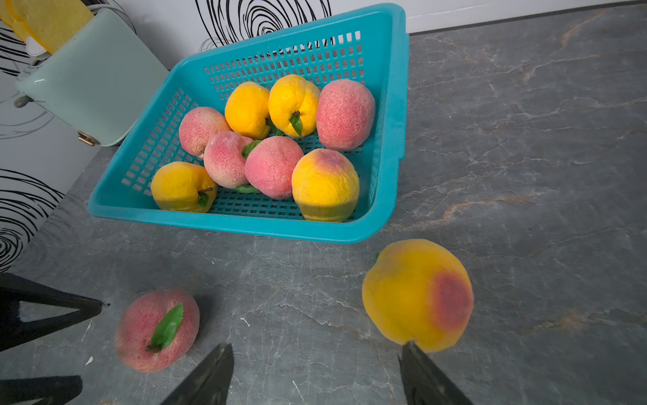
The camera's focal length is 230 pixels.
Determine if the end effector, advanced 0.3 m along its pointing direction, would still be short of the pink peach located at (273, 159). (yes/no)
No

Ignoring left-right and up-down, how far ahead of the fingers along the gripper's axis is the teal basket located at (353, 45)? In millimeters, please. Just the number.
276

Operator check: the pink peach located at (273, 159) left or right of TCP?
left

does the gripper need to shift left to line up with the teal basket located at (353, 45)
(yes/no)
No

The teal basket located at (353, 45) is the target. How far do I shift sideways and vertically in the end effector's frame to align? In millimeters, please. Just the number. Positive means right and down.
[44, -125]

